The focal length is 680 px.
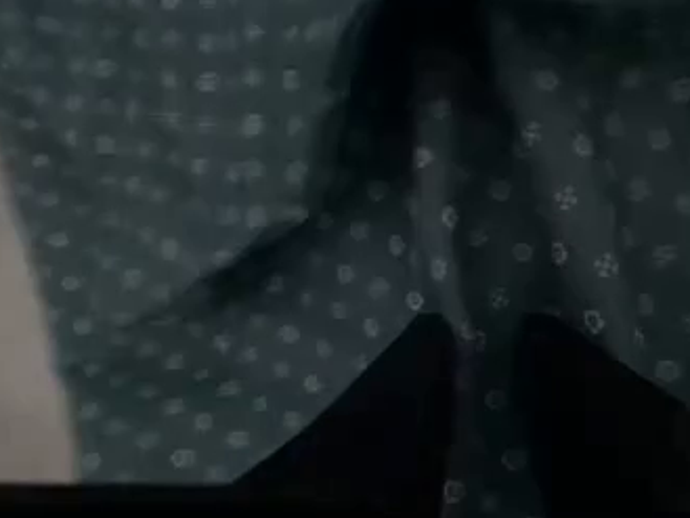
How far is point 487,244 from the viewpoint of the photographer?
115mm

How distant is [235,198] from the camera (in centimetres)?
13.9

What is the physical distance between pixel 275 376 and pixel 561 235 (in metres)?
0.062

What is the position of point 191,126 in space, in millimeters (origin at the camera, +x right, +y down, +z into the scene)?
(-32, -28, 148)

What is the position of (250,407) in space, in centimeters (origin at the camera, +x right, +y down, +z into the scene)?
(-1.8, 2.9, 13.8)

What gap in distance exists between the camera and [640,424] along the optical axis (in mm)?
66

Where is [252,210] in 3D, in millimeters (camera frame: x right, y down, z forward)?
(-18, -10, 137)

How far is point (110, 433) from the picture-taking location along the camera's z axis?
5.81 inches

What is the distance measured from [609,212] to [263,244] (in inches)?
2.62

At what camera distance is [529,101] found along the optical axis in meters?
0.112

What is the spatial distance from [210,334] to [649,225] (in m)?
0.088

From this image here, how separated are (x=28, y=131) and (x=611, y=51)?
0.132 m

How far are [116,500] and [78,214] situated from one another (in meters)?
0.134

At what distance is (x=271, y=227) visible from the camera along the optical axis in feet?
0.440

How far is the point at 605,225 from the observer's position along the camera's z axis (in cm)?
10.7

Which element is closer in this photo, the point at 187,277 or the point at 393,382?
the point at 393,382

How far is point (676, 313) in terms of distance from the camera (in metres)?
0.105

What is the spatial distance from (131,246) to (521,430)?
91 millimetres

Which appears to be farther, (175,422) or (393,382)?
(175,422)

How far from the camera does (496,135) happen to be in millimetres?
117
